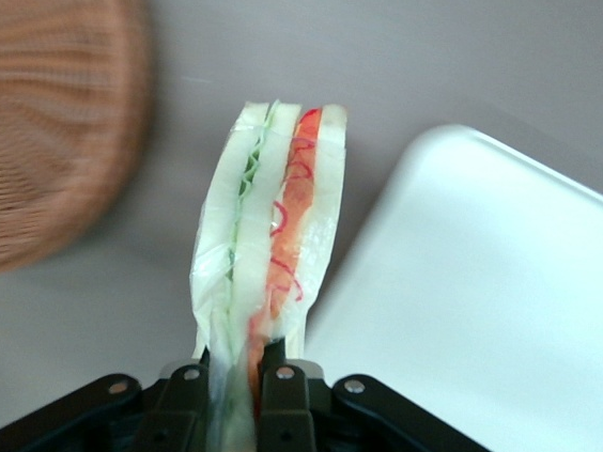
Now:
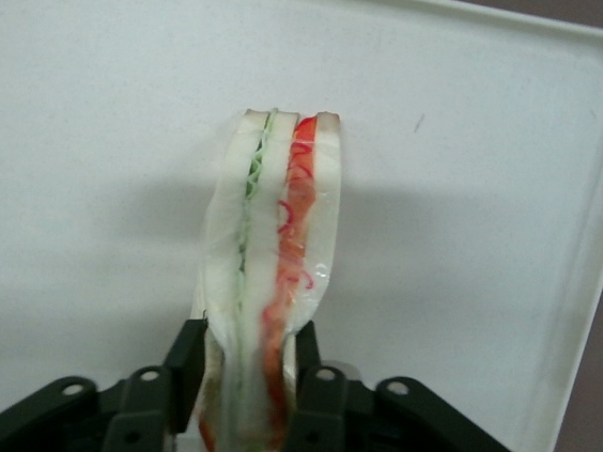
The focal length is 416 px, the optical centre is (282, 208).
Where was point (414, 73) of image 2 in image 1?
out of view
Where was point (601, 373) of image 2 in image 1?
out of view
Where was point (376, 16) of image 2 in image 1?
out of view
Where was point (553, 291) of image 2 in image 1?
out of view
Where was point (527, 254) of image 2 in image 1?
out of view
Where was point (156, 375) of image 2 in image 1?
on the gripper
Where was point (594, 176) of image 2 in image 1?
out of view
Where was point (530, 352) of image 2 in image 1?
out of view
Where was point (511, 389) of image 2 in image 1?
out of view
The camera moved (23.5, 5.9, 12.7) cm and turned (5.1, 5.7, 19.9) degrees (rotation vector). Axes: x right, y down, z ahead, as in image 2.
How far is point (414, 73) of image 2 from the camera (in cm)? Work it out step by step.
In image 1: out of view, so can't triangulate
Depth ~ 19.8 cm
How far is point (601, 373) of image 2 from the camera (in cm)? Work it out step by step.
In image 1: out of view, so can't triangulate
Depth ~ 23.9 cm
